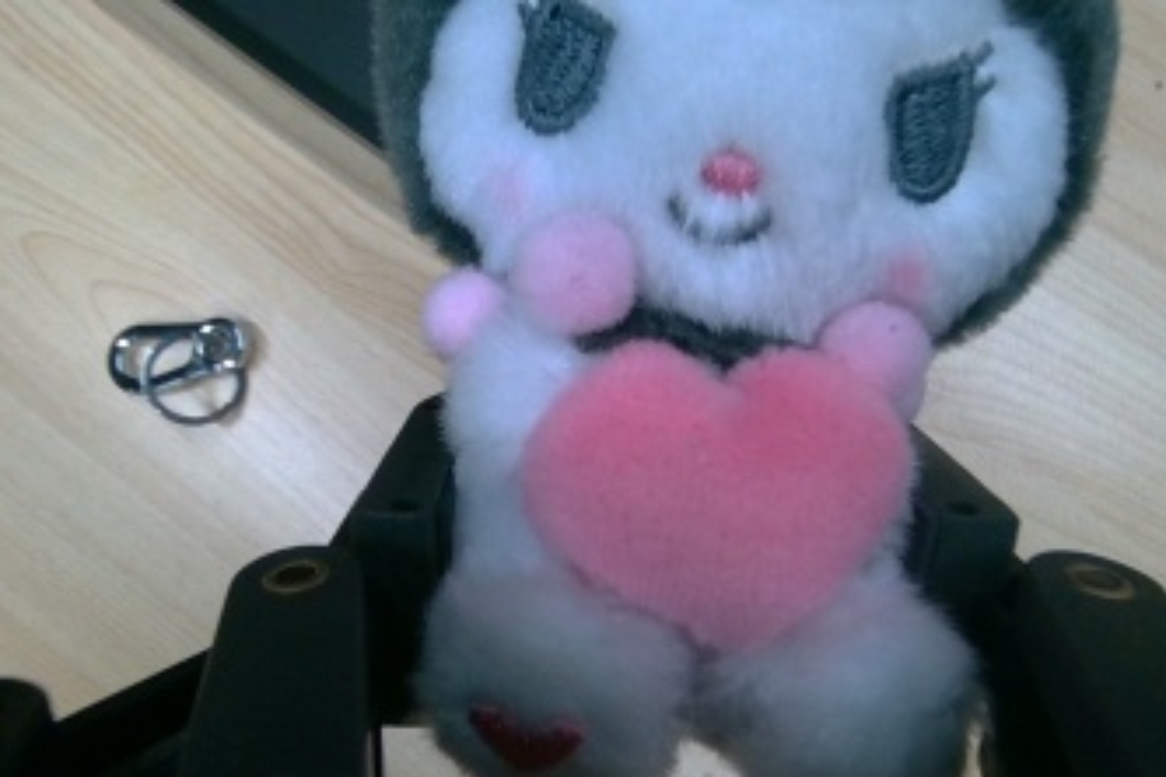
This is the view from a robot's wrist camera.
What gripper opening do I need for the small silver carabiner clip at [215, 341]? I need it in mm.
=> approximately 44mm
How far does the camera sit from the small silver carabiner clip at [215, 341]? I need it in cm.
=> approximately 24.3cm
